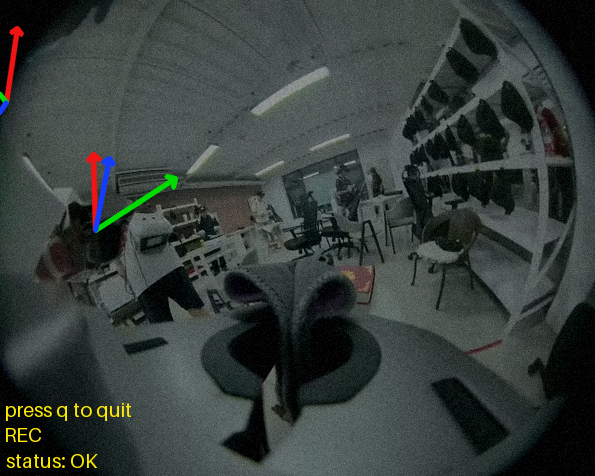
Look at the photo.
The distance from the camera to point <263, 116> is 2.26 metres.
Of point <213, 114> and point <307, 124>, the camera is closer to point <213, 114>.
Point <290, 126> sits 2.88 metres from the camera.
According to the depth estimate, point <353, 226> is 1.64 metres from the camera.
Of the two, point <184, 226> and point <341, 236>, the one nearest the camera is point <341, 236>.
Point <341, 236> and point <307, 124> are 2.88 metres apart.
